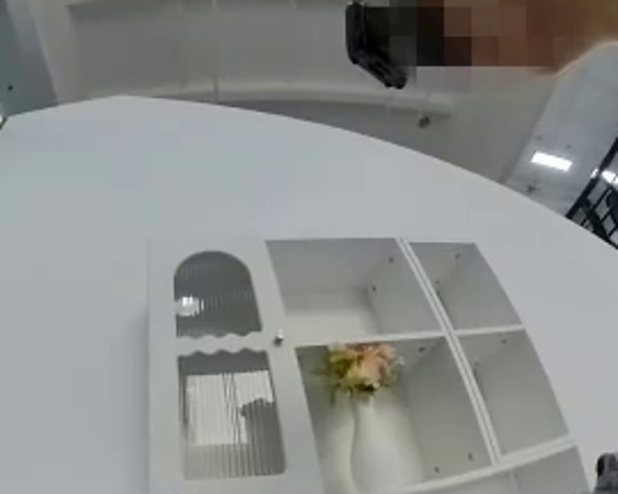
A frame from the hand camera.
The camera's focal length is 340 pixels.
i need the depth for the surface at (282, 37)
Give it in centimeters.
447.2 cm

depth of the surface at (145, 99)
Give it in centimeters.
209.6 cm

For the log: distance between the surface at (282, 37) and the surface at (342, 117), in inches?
57.5 in

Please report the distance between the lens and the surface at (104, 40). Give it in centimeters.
366.0 cm

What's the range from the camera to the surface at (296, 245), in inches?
38.4 in

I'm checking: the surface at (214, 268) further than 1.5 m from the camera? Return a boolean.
False

